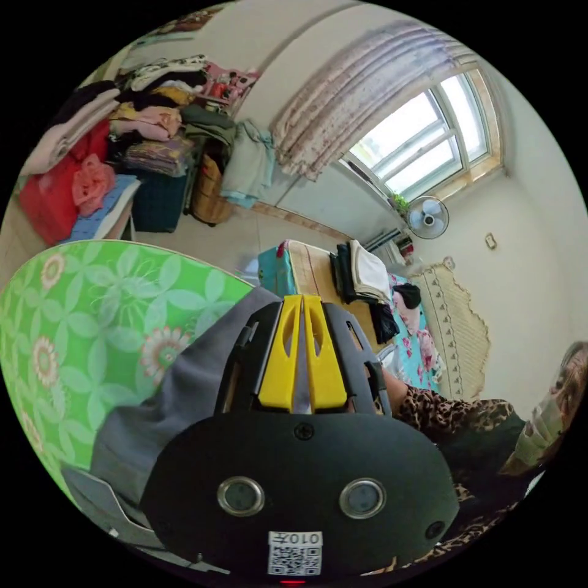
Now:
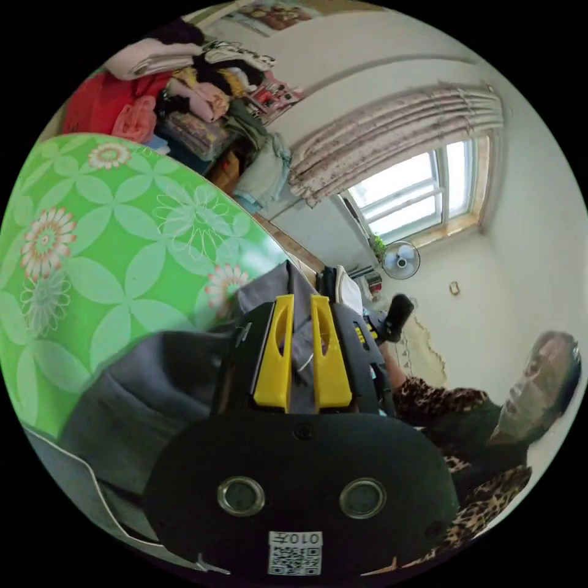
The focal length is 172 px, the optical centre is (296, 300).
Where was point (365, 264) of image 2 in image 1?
[391, 227]
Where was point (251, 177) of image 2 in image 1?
[233, 173]
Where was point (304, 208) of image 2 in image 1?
[306, 184]
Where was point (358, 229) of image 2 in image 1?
[373, 192]
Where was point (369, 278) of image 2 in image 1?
[398, 242]
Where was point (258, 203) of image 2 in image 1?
[250, 196]
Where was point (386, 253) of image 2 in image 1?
[410, 212]
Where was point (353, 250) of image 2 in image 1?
[375, 215]
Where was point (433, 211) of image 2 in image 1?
[451, 156]
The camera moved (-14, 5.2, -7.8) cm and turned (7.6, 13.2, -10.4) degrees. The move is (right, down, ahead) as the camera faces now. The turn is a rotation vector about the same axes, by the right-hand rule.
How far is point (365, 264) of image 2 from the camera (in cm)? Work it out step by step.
Match in image 1: (391, 227)
Lens distortion: too large to triangulate
Depth ≈ 263.3 cm
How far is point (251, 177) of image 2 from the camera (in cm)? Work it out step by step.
Match in image 1: (233, 173)
Lens distortion: too large to triangulate
Depth ≈ 88.4 cm
